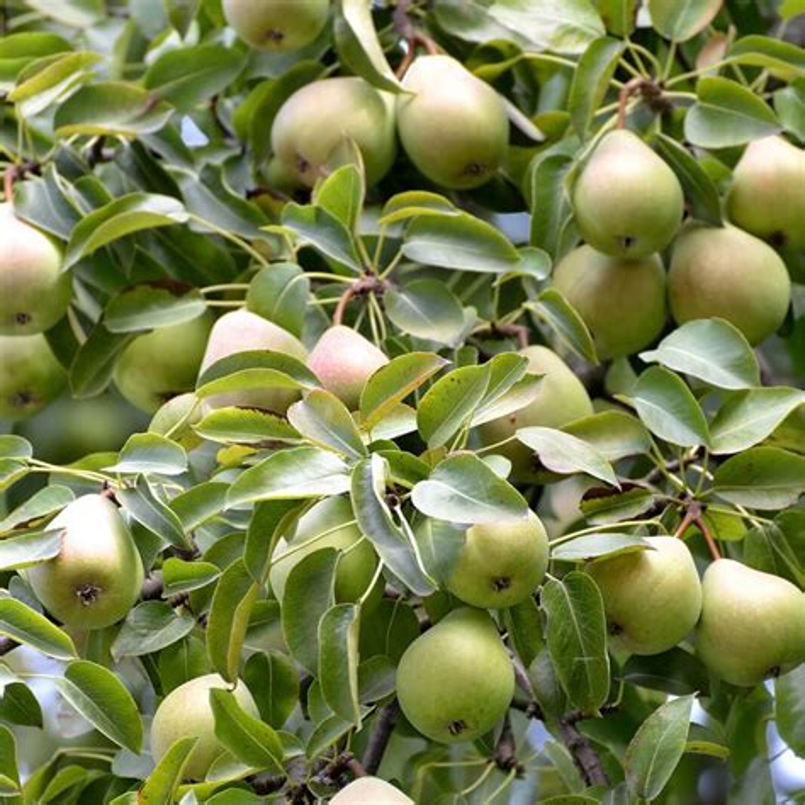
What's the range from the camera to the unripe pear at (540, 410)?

1.51 m

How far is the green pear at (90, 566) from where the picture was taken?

1.36 m

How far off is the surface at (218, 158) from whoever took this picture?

1.73 m

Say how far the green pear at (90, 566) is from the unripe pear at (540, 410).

0.28 m

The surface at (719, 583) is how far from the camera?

1.42 m

